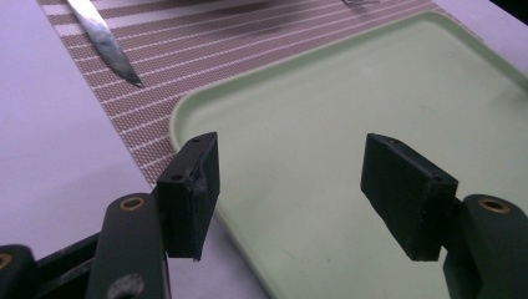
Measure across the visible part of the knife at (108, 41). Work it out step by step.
Real span ≈ 1.6 cm
Opposite edges: (96, 49), (115, 37)
Span in the image = √((115 - 96)² + (49 - 37)²) = 22 px
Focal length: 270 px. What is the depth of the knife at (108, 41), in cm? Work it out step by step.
Distance from the camera = focal length · real span / span in the image = 270 · 1.6 / 22 = 19.6 cm
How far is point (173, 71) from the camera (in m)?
0.192
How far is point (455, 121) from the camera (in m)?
0.247
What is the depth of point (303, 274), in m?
0.140
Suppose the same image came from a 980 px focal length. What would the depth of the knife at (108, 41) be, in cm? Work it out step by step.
Distance from the camera = focal length · real span / span in the image = 980 · 1.6 / 22 = 71.3 cm
